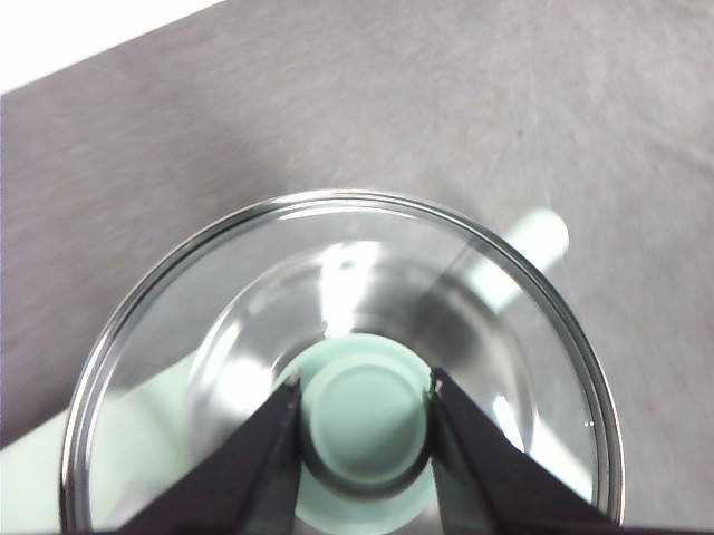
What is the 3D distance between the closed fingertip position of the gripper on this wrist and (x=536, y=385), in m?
0.068

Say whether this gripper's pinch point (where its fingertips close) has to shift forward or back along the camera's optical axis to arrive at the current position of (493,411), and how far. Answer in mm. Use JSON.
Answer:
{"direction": "forward", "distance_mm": 43}

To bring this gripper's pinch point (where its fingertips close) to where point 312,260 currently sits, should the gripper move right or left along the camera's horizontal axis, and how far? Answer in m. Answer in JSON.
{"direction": "left", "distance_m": 0.020}

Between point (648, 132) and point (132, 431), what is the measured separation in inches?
20.12

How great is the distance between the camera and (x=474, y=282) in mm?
174

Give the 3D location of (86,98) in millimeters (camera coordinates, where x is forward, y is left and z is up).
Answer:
(449, 246, 150)

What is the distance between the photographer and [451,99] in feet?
1.592

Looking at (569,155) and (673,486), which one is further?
(569,155)

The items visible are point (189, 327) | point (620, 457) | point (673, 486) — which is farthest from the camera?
point (673, 486)

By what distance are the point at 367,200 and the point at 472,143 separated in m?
0.320

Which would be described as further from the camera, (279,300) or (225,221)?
(279,300)

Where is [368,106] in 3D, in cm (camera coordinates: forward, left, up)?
(47.3, -0.3, 15.1)

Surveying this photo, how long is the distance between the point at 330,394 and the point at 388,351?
0.017 meters

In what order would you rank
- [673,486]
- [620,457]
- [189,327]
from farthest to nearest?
[673,486], [189,327], [620,457]

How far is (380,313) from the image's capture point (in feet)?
0.618

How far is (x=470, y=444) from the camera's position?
0.087 m

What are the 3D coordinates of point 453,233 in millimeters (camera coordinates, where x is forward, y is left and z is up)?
(177, -31, 12)

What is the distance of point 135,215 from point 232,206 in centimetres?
7.6

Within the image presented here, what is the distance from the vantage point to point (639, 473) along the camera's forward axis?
0.363 metres

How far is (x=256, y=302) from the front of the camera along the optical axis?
0.607 feet

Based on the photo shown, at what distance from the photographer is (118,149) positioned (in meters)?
0.431

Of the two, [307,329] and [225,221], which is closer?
[225,221]

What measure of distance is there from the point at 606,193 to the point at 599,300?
4.16 inches

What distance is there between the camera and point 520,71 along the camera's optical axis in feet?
1.663

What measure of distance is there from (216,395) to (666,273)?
39.5 cm

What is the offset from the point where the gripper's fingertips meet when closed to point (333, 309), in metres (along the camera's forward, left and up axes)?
(0.066, 0.013, 0.014)

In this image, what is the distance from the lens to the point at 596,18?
0.548 metres
